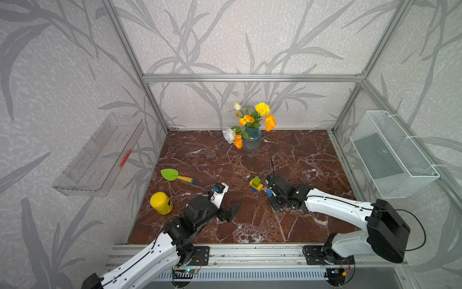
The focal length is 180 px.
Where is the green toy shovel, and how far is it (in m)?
(169, 174), 1.004 m
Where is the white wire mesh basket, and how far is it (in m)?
(400, 176), 0.619 m
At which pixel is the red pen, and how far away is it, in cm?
(124, 159), 68.2 cm
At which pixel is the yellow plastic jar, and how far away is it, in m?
(160, 201), 0.799 m
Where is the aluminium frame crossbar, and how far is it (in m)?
(145, 79), 0.950 m
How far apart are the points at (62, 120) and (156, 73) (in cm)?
51.0
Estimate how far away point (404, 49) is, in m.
0.742
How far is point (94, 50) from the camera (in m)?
0.681
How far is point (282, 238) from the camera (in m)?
0.799
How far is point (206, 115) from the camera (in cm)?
119.3
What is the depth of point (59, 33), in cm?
55.0
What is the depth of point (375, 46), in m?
0.855
